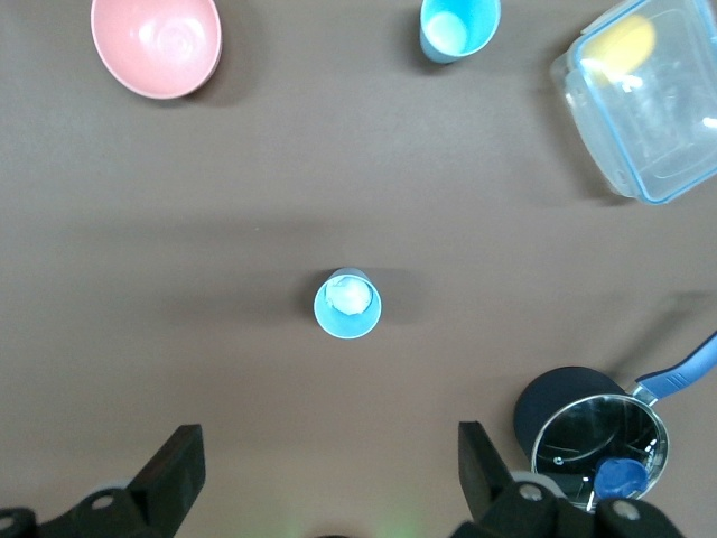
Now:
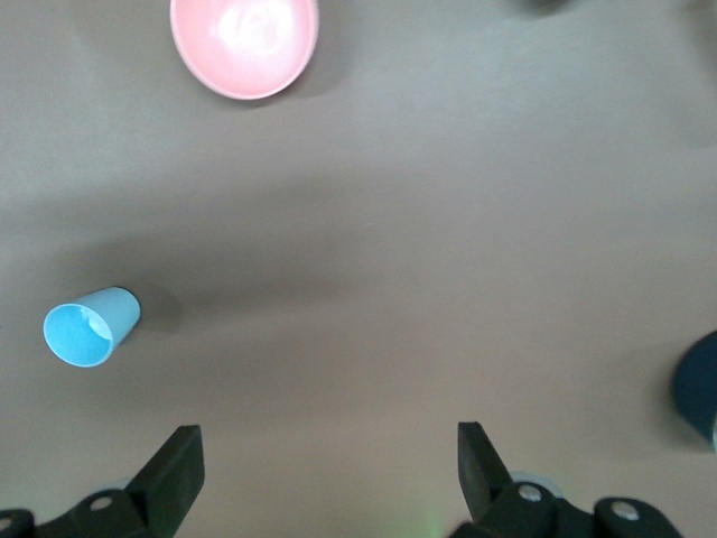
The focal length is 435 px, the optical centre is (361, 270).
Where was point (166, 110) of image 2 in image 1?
[81, 95]
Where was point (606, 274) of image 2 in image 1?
[464, 305]
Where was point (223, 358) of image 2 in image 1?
[103, 337]
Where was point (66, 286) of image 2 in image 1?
out of view
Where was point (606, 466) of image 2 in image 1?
[454, 486]
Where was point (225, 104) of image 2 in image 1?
[136, 100]
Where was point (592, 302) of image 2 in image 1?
[450, 329]
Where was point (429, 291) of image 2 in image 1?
[306, 300]
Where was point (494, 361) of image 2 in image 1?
[360, 373]
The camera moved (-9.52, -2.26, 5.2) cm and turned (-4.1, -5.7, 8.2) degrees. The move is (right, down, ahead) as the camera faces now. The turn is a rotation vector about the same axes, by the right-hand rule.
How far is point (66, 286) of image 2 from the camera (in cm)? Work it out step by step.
Same point in image 1: out of view, so can't triangulate
Depth ≈ 54.5 cm
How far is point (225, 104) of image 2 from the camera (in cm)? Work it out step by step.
Same point in image 1: (136, 100)
Lens distortion: small
With the camera's turn undone = (136, 100) rotated by (4.1, 5.7, -8.2) degrees = (160, 103)
Disparity in x = 160 - 225 = -65 px
Pixels from centre = 160 - 361 = -201 px
Depth = (focal length * move right - pixels from centre * move ahead) / disparity = (435 * (-9.52) - (-201) * 5.2) / (-65) = (-4141.2 - (-1045.2)) / (-65) = -3096 / (-65) = 47.6 cm
